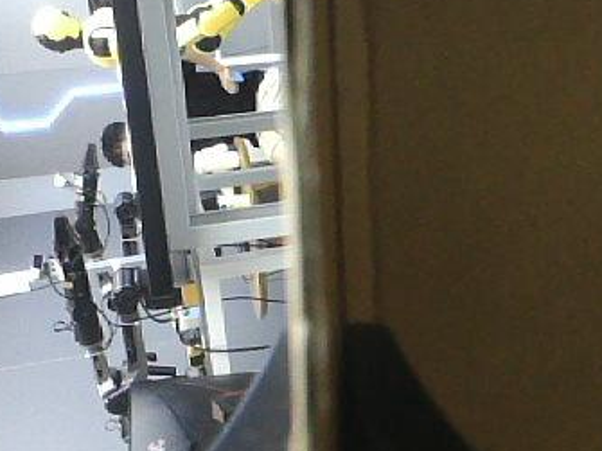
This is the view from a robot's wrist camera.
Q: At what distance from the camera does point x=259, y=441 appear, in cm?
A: 8.9
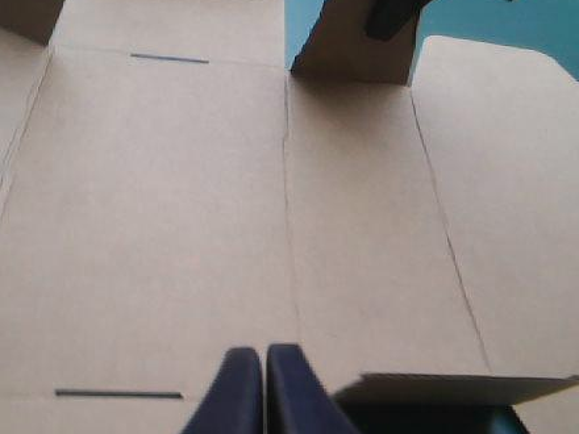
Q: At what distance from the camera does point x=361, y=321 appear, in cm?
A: 35.2
